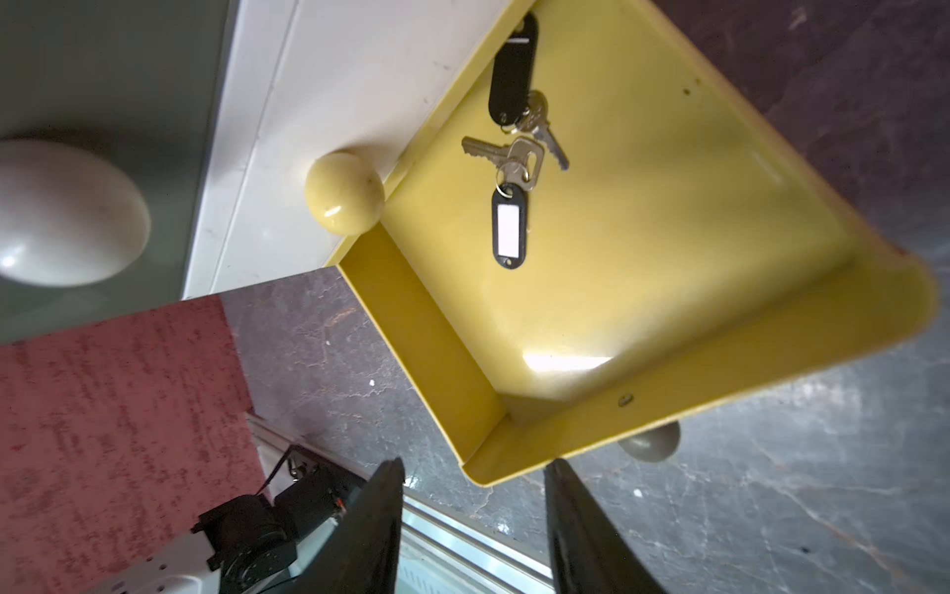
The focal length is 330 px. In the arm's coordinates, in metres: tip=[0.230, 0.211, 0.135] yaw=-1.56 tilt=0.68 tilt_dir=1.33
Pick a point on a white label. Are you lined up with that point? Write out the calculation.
White label: pixel (509, 213)
Going straight down, the gripper lands at: (608, 332)
Error right in the image ~ -0.059 m
Error up in the image ~ 0.059 m
Image right, in the arm's axes = (cos(yaw), sin(yaw)) = (cos(-1.56), sin(-1.56)) = (0.011, -1.000)
Image up, in the arm's axes = (-sin(yaw), cos(yaw)) = (1.000, 0.011)
Move = error right * image right + error up * image up = -0.059 * (0.011, -1.000) + 0.059 * (1.000, 0.011) = (0.058, 0.060) m
Goal = tip + move = (0.230, 0.211) + (0.058, 0.060) = (0.288, 0.271) m
Distance to move = sqrt(0.058**2 + 0.060**2) = 0.083 m
Lined up (within 0.02 m)? 0.083 >= 0.02, so no
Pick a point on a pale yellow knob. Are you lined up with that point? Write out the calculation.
Pale yellow knob: pixel (344, 192)
Going straight down, the gripper lands at: (608, 332)
Error right in the image ~ -0.064 m
Error up in the image ~ 0.072 m
Image right, in the arm's axes = (cos(yaw), sin(yaw)) = (cos(-1.56), sin(-1.56)) = (0.011, -1.000)
Image up, in the arm's axes = (-sin(yaw), cos(yaw)) = (1.000, 0.011)
Move = error right * image right + error up * image up = -0.064 * (0.011, -1.000) + 0.072 * (1.000, 0.011) = (0.071, 0.065) m
Goal = tip + move = (0.230, 0.211) + (0.071, 0.065) = (0.301, 0.276) m
Distance to move = sqrt(0.071**2 + 0.065**2) = 0.096 m
Lined up (within 0.02 m)? 0.096 >= 0.02, so no
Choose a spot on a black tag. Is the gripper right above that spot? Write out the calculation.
Black tag: pixel (516, 54)
Going straight down, the gripper lands at: (608, 332)
Error right in the image ~ -0.058 m
Error up in the image ~ 0.133 m
Image right, in the arm's axes = (cos(yaw), sin(yaw)) = (cos(-1.56), sin(-1.56)) = (0.011, -1.000)
Image up, in the arm's axes = (-sin(yaw), cos(yaw)) = (1.000, 0.011)
Move = error right * image right + error up * image up = -0.058 * (0.011, -1.000) + 0.133 * (1.000, 0.011) = (0.132, 0.059) m
Goal = tip + move = (0.230, 0.211) + (0.132, 0.059) = (0.362, 0.270) m
Distance to move = sqrt(0.132**2 + 0.059**2) = 0.145 m
Lined up (within 0.02 m)? 0.145 >= 0.02, so no
